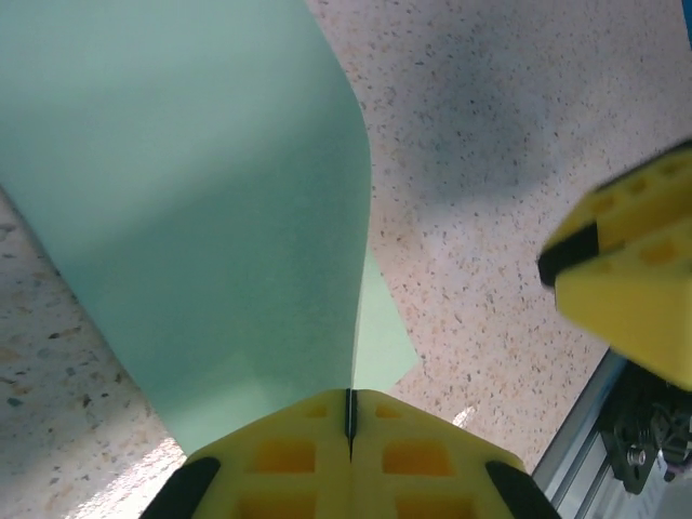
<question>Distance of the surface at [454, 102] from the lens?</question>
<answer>I'd say 20.3 centimeters.</answer>
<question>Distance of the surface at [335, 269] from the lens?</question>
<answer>I'd say 16.0 centimeters.</answer>
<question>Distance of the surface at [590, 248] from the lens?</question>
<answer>I'd say 13.9 centimeters.</answer>
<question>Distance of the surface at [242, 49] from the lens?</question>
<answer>I'd say 14.1 centimeters.</answer>
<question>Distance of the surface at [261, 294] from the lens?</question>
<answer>I'd say 14.2 centimeters.</answer>
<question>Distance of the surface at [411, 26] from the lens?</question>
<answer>I'd say 18.7 centimeters.</answer>
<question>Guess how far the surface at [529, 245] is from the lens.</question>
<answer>I'd say 23.7 centimeters.</answer>
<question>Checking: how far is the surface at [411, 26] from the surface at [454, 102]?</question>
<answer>Close to 4.0 centimeters.</answer>
